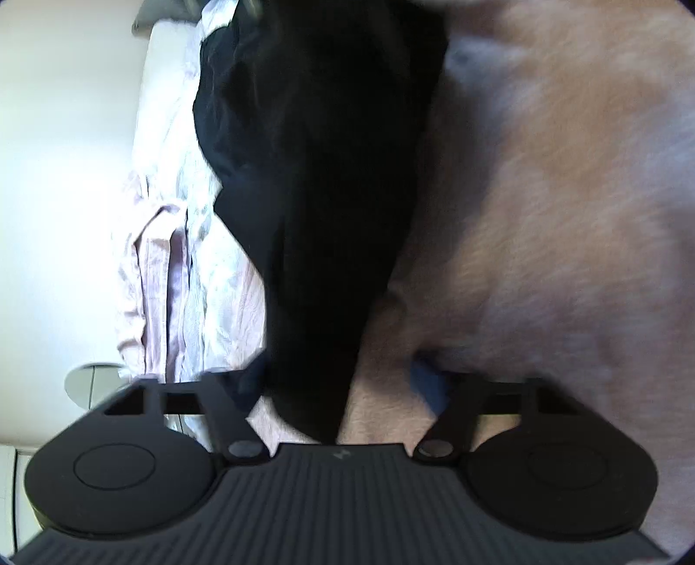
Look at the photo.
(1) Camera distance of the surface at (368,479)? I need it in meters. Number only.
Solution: 0.051
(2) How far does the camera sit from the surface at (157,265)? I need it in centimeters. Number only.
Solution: 77.0
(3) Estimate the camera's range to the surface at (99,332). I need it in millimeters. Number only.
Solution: 1307
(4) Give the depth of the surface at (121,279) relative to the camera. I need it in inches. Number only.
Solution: 30.7
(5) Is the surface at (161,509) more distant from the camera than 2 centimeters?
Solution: yes
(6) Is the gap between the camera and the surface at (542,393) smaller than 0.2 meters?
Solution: yes
